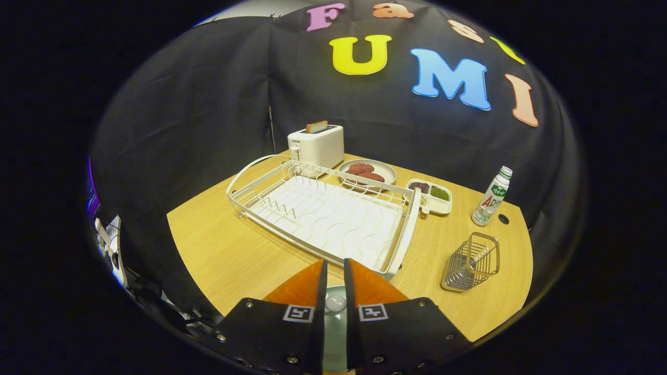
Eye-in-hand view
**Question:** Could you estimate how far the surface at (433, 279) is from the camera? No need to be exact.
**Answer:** 25 centimeters

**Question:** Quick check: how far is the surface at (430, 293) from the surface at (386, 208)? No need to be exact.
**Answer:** 26 centimeters

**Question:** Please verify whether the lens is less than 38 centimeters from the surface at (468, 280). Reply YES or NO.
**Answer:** YES

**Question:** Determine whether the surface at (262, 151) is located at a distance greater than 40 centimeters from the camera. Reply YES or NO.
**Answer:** YES

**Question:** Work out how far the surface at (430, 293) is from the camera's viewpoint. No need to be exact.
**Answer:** 23 centimeters

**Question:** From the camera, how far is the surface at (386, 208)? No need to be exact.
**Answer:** 42 centimeters

